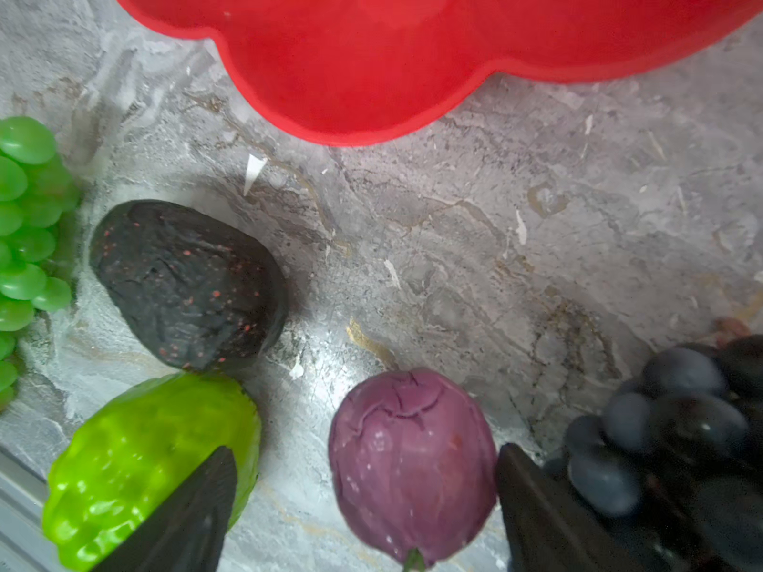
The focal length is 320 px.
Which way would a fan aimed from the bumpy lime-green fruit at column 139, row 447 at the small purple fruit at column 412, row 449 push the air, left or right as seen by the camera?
right
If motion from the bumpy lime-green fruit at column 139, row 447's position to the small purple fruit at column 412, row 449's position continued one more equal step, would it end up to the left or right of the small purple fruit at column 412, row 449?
right
